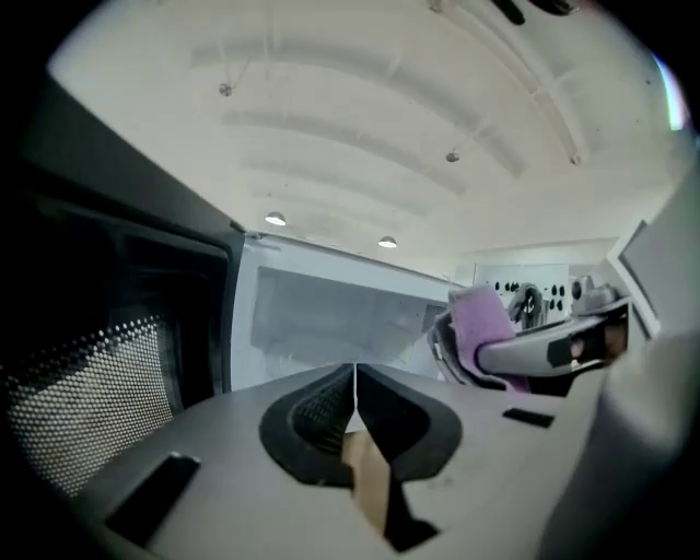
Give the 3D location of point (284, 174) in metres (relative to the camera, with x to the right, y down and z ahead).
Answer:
(-1.830, -2.903, 3.887)

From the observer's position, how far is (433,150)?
7.979 ft

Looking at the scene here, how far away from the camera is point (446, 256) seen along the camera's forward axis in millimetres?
4221

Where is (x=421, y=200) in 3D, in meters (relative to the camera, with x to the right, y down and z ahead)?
(1.919, -2.190, 4.082)

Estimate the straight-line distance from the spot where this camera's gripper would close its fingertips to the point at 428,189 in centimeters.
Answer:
460.4

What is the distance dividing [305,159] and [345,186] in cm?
124.8

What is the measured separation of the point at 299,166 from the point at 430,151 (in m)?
3.046

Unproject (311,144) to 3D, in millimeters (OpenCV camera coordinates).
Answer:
(-867, -2897, 2891)

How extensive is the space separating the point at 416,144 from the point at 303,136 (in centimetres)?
223.0

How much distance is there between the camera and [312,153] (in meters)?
3.136

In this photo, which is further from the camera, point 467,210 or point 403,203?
point 403,203

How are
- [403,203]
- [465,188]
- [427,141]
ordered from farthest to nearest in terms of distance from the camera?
[403,203] > [465,188] > [427,141]

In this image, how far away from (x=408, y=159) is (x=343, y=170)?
152.4 cm

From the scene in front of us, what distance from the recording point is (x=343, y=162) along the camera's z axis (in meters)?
3.295

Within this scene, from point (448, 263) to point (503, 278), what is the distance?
6.016ft

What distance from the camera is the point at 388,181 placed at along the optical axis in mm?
3626

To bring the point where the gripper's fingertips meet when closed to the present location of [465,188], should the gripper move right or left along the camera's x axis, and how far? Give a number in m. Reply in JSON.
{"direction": "right", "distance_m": 2.642}

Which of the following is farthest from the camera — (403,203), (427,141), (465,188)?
(403,203)

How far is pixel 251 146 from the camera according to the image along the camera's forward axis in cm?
287.8

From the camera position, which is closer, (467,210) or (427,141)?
(427,141)

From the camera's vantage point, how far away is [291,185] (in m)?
4.327

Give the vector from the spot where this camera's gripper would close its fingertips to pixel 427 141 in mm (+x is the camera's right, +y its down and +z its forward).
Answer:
(1344, -2546, 2181)

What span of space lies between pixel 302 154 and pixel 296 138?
472 millimetres

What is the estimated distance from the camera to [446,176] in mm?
2981

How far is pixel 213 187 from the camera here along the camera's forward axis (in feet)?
10.318
